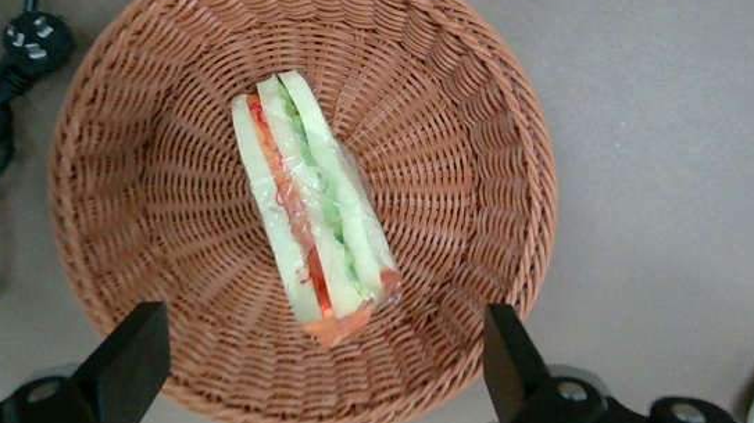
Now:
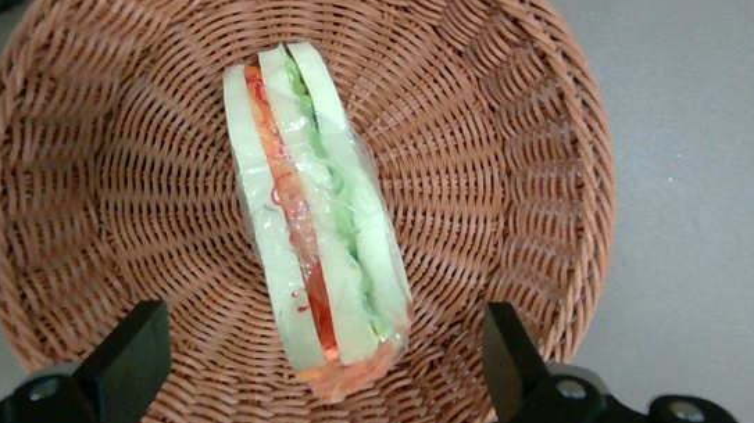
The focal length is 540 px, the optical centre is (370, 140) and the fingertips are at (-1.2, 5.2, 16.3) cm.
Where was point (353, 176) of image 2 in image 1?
[336, 178]
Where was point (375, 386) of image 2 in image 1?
[385, 339]
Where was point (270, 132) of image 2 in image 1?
[270, 149]
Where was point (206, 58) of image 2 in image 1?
[216, 91]
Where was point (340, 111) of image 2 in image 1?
[324, 126]
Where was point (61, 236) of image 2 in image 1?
[122, 244]
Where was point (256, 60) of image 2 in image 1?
[255, 89]
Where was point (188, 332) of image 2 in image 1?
[230, 310]
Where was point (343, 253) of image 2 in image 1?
[330, 238]
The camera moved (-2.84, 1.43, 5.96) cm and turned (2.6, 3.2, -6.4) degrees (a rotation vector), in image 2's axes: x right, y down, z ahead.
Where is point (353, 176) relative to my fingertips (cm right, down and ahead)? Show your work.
Match in image 1: (336, 178)
Lens distortion: small
With the camera's turn undone = (336, 178) rotated by (-2.6, -3.2, 6.4) degrees = (300, 197)
Parallax in x = 300 - 353 = -53 px
Pixels from centre = 300 - 370 = -70 px
Depth = (focal length · move right - pixels from centre · move ahead) / parallax = (540 · (-2.84) - (-70) · 5.96) / (-53) = (-1533.6 - (-417.2)) / (-53) = -1116.4 / (-53) = 21.1 cm
Right of the camera = (x - centre x) · depth / focal length = (353 - 370) · 21.1 / 540 = -0.7 cm
Down from the camera = (y - centre y) · depth / focal length = (176 - 140) · 21.1 / 540 = 1.4 cm
Offset = (right, down, depth) - fingertips = (-0.7, 1.4, 21.1) - (-1.2, 5.2, 16.3) = (0.5, -3.8, 4.8) cm
Between the fingers? no
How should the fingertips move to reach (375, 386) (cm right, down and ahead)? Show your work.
Match in image 1: (385, 339)
Lens distortion: small
With the camera's turn undone = (385, 339) rotated by (-2.6, -3.2, 6.4) degrees = (331, 366)
Parallax in x = 331 - 375 = -44 px
Pixels from centre = 331 - 370 = -39 px
Depth = (focal length · move right - pixels from centre · move ahead) / parallax = (540 · (-2.84) - (-39) · 5.96) / (-44) = (-1533.6 - (-232.44)) / (-44) = -1301.16 / (-44) = 29.6 cm
Right of the camera = (x - centre x) · depth / focal length = (375 - 370) · 29.6 / 540 = 0.3 cm
Down from the camera = (y - centre y) · depth / focal length = (386 - 140) · 29.6 / 540 = 13.5 cm
Offset = (right, down, depth) - fingertips = (0.3, 13.5, 29.6) - (-1.2, 5.2, 16.3) = (1.5, 8.3, 13.3) cm
Between the fingers? no
